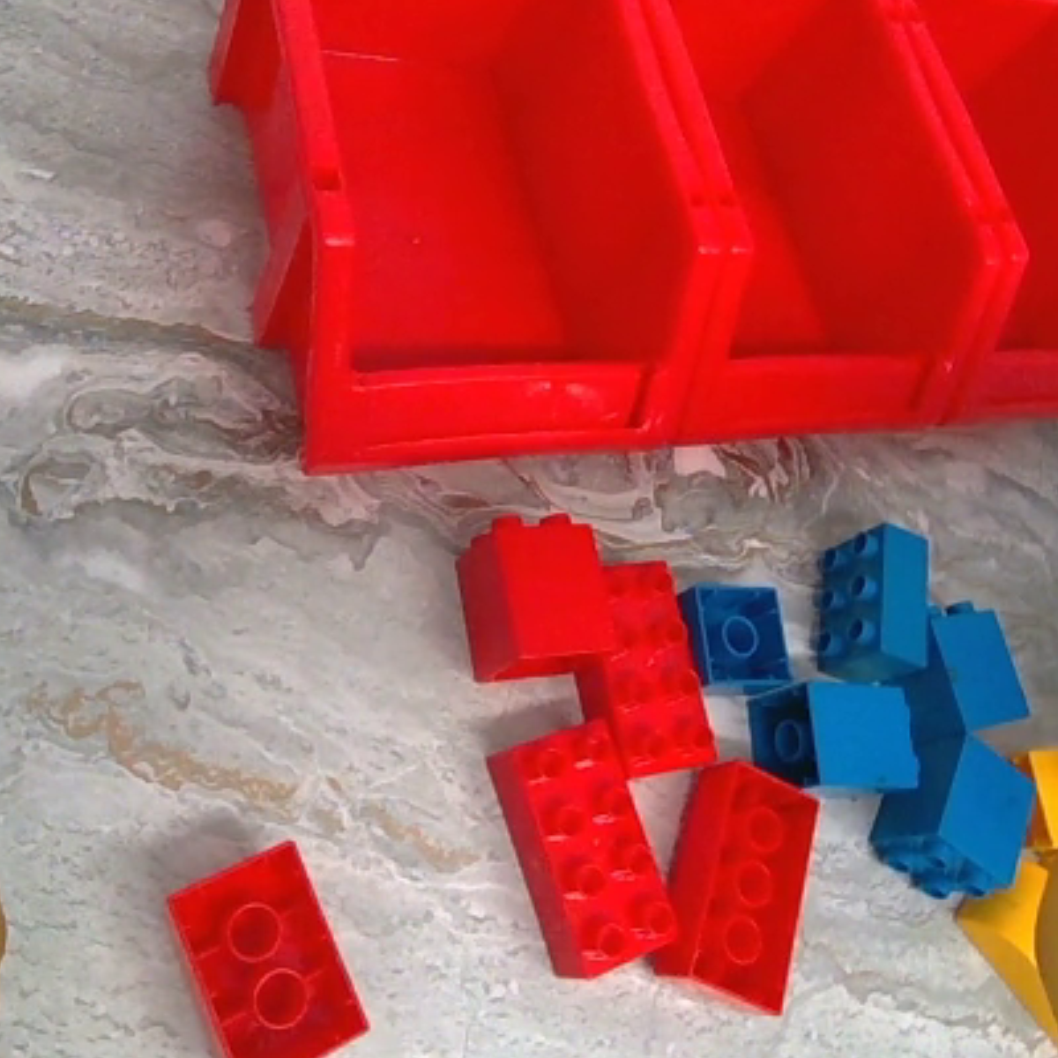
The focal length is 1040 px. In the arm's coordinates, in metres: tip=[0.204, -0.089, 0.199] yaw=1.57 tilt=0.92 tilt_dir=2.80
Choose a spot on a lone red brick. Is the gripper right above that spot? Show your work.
Lone red brick: at (271, 972)
Spot straight below the gripper: (217, 944)
Error right in the image ≈ 0.012 m
Error up in the image ≈ -0.006 m
Image right, in the arm's axes = (cos(yaw), sin(yaw)) = (cos(1.57), sin(1.57)) = (0.001, 1.000)
Image up, in the arm's axes = (-sin(yaw), cos(yaw)) = (-1.000, 0.001)
Move = error right * image right + error up * image up = 0.012 * (0.001, 1.000) + (-0.006) * (-1.000, 0.001) = (0.006, 0.012) m
Goal = tip + move = (0.204, -0.089) + (0.006, 0.012) = (0.210, -0.077) m
Distance to move = sqrt(0.006^2 + 0.012^2) = 0.013 m
Lined up (within 0.02 m)? 0.013 < 0.02, so yes
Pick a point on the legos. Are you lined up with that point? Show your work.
Legos: at (577, 853)
Spot straight below the gripper: (217, 944)
Error right in the image ≈ 0.095 m
Error up in the image ≈ 0.024 m
Image right, in the arm's axes = (cos(yaw), sin(yaw)) = (cos(1.57), sin(1.57)) = (0.001, 1.000)
Image up, in the arm's axes = (-sin(yaw), cos(yaw)) = (-1.000, 0.001)
Move = error right * image right + error up * image up = 0.095 * (0.001, 1.000) + 0.024 * (-1.000, 0.001) = (-0.024, 0.095) m
Goal = tip + move = (0.204, -0.089) + (-0.024, 0.095) = (0.180, 0.006) m
Distance to move = sqrt((-0.024)^2 + 0.095^2) = 0.098 m
Lined up (within 0.02 m)? 0.098 >= 0.02, so no
